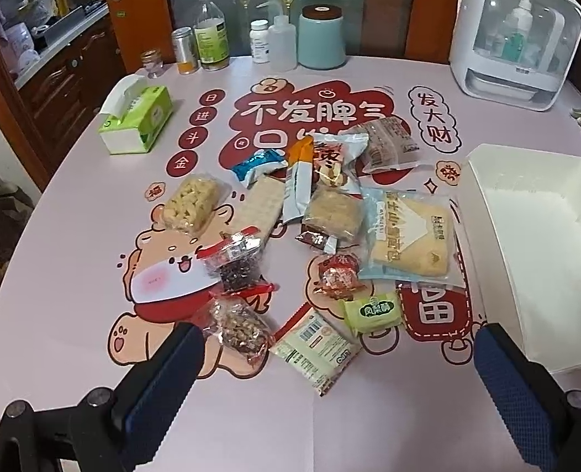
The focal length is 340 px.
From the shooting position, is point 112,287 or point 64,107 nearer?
point 112,287

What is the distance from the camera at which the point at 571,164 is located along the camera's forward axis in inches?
15.57

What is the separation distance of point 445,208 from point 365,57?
1.669ft

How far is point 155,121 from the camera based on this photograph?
22.64 inches

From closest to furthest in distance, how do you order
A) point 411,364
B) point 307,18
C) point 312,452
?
point 312,452, point 411,364, point 307,18

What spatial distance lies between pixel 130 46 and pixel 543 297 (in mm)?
1089

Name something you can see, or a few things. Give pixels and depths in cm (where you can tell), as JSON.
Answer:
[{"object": "snack packets", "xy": [316, 217], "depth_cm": 40.0}, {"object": "bin", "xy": [498, 212]}, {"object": "table", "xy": [62, 317], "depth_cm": 39.4}]

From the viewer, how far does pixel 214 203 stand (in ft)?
1.559

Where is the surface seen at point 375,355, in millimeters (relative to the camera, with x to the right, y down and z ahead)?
(89, 131, 344)

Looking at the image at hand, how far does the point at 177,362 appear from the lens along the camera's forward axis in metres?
0.096

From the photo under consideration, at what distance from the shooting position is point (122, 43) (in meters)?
0.770

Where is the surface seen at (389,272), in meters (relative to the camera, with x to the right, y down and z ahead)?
(0.114, 0.043, 0.380)

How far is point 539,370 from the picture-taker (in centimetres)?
7.0

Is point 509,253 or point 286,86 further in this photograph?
point 286,86

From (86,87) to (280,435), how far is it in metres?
1.849

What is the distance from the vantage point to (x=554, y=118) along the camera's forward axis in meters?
0.580

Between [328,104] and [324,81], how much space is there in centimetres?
9.4

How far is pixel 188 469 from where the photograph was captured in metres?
0.285
